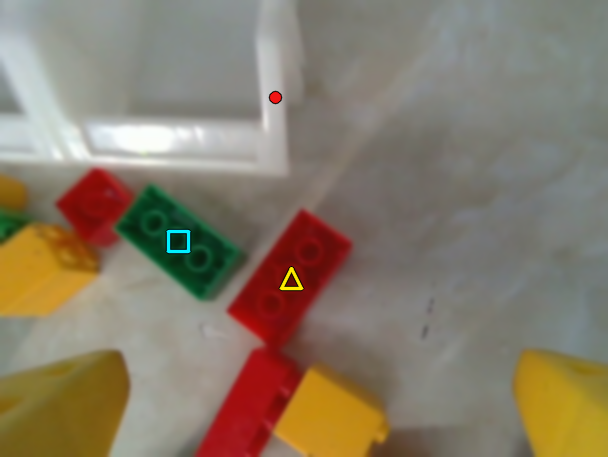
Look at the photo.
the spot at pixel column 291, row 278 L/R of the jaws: left
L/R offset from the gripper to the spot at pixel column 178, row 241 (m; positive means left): 0.075
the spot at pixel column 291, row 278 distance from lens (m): 0.195
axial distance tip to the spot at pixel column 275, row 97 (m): 0.112
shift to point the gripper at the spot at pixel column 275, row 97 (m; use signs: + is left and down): 0.020, -0.046
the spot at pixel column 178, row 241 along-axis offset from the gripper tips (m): 0.114
